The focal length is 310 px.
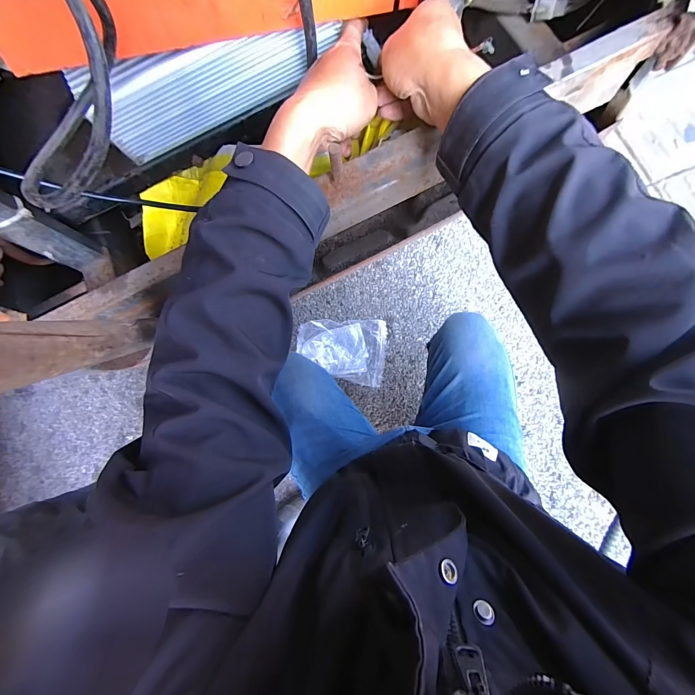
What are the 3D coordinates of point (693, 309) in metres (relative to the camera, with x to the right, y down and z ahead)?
(0.183, -0.020, 0.165)

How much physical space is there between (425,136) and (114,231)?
0.411 meters

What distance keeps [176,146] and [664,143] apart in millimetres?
1287

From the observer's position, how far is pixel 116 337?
0.193 m

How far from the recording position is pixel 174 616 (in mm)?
148

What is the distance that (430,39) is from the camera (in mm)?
229

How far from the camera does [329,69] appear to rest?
260 mm

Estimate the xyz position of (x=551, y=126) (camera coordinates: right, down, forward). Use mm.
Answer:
(134, -145, 204)

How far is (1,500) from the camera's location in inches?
37.33

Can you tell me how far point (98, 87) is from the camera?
0.548ft

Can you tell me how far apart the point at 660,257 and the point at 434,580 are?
214mm

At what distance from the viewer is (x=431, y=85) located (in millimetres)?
237

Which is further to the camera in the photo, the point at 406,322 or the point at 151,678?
the point at 406,322

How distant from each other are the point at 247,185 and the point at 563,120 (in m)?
0.218

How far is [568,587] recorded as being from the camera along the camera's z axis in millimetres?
163

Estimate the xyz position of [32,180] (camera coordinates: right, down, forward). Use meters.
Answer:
(-0.230, -0.122, 0.228)

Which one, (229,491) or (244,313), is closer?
(229,491)

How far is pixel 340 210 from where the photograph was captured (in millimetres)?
322

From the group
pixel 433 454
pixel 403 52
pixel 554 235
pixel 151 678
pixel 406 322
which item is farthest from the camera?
pixel 406 322

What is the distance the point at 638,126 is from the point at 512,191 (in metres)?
1.152

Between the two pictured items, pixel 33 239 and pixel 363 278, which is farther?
pixel 363 278

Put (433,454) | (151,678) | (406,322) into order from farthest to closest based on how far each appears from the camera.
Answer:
(406,322), (433,454), (151,678)

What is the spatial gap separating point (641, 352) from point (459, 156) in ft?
0.594
